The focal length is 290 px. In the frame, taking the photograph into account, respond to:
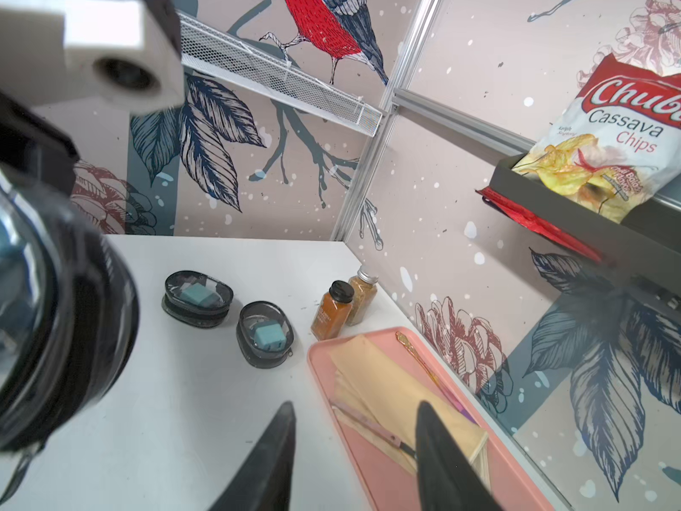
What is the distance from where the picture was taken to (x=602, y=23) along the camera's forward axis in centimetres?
43.6

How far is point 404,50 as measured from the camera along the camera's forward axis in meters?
0.692

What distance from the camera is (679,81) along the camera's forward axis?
0.335m

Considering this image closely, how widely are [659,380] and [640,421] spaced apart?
66 mm

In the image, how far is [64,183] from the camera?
0.147 m

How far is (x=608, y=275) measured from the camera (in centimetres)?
32.0

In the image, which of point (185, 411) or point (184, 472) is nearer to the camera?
point (184, 472)

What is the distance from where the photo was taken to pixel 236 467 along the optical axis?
1.097ft

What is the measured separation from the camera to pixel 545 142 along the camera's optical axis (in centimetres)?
42.2

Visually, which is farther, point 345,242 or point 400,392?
point 345,242

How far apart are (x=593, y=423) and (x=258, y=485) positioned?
617 millimetres

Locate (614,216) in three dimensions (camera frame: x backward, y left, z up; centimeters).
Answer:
(-34.3, -34.7, 4.5)

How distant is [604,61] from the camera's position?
1.321 ft

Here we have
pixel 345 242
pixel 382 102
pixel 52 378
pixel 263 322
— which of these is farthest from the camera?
pixel 345 242

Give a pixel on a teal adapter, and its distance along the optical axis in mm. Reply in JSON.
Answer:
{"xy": [269, 337], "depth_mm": 456}

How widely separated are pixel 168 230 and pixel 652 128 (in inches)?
33.20

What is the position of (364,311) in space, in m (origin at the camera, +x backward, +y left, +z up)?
(-0.585, -0.051, -0.105)
